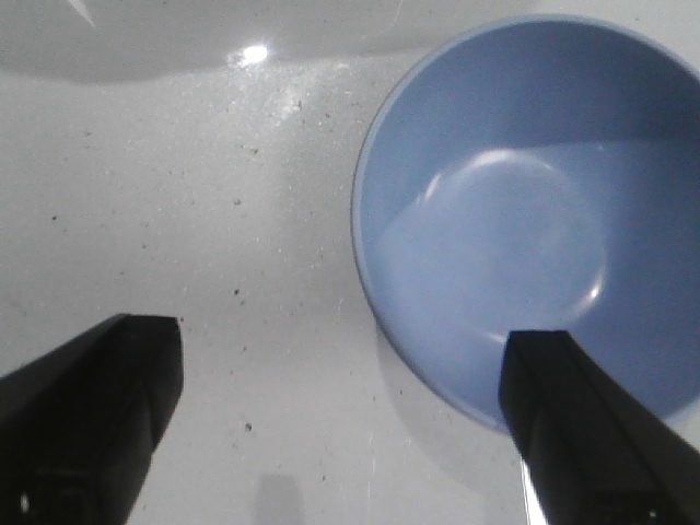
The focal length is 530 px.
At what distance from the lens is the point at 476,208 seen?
22.9 cm

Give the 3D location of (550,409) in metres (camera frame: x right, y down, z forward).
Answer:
(0.031, 0.026, 0.083)

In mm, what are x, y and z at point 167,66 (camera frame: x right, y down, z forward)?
(-80, -75, 237)

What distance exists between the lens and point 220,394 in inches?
8.49

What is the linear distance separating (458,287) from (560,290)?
0.042 meters

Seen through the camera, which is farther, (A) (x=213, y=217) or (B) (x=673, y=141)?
(A) (x=213, y=217)

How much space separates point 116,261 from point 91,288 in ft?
0.047

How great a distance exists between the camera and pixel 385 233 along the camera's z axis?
217 millimetres

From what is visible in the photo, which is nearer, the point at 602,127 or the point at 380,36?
the point at 602,127

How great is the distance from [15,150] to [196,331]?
4.31 inches

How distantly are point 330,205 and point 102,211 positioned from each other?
0.313 ft

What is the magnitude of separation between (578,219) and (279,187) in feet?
0.419

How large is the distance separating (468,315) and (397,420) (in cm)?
5.1

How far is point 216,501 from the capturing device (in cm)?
21.0

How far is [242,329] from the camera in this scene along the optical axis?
0.220 metres

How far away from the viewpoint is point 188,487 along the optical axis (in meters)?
0.210

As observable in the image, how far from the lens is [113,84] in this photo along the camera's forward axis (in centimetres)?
23.5

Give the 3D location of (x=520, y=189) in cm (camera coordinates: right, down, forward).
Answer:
(7.2, -2.1, 23.0)

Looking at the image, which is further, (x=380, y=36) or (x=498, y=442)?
(x=380, y=36)

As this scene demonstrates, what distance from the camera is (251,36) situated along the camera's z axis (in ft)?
0.789

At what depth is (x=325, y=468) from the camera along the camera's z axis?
213mm
